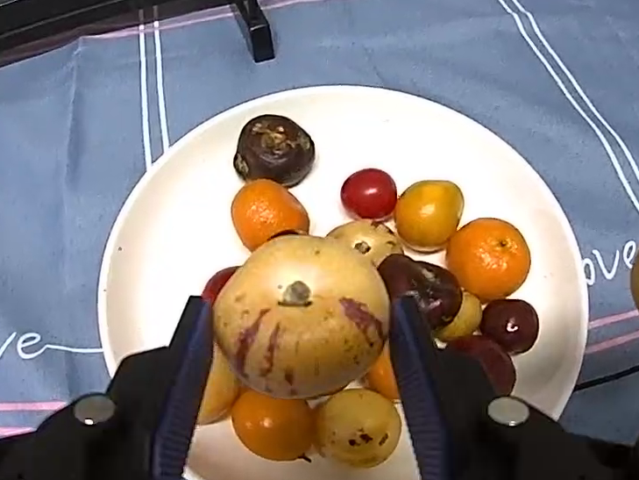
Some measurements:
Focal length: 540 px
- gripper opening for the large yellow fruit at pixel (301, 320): 1.6 inches
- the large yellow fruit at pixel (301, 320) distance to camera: 4.4 inches
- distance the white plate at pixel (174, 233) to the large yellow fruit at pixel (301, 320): 7.9 inches
